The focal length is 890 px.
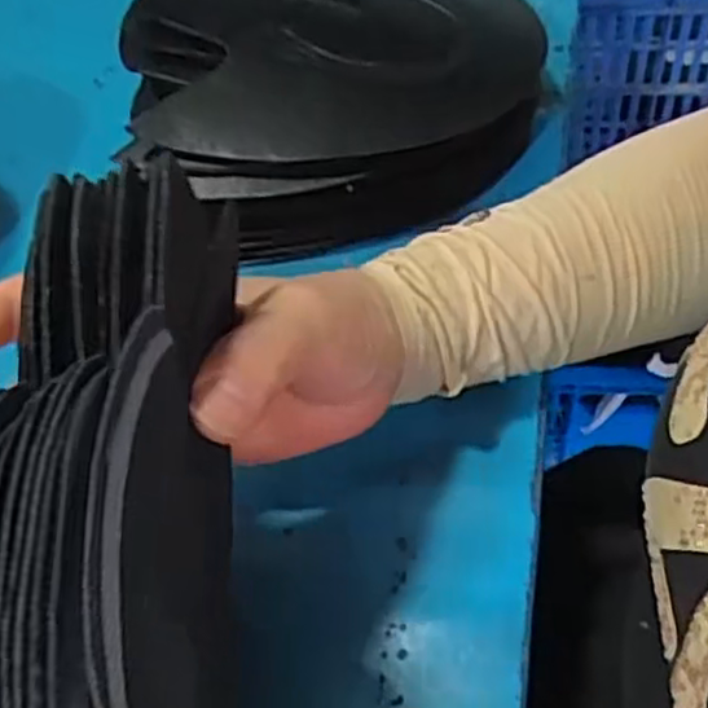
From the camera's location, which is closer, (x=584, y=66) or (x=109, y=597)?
(x=109, y=597)

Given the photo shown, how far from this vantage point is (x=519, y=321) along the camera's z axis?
330mm

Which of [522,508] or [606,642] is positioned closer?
[522,508]

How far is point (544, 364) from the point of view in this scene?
14.02 inches

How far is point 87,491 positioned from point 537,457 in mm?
230

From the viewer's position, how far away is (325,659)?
1.050ft

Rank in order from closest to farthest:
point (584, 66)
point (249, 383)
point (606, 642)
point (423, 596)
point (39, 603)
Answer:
point (39, 603) < point (249, 383) < point (423, 596) < point (606, 642) < point (584, 66)

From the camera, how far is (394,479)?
35.8 cm

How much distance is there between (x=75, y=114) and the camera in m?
0.529

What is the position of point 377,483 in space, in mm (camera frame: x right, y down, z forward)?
(9, 52, 358)

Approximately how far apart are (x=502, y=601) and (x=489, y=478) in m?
0.049

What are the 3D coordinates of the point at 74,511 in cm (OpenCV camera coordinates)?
(-4.7, 2.6, 15.2)

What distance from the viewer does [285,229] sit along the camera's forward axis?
412 mm

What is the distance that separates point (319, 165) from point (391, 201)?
0.044 m

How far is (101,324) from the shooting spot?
0.704ft

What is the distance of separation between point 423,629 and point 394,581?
2.1cm

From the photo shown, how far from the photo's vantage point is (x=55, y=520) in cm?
15.0

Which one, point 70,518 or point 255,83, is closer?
point 70,518

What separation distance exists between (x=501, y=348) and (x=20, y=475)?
21.3 cm

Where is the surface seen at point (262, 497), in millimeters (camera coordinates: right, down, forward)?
(-36, 57, 358)

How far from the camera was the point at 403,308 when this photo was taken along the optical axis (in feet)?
1.019

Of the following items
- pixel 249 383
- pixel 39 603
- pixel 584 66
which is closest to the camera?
pixel 39 603

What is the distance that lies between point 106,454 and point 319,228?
269 millimetres
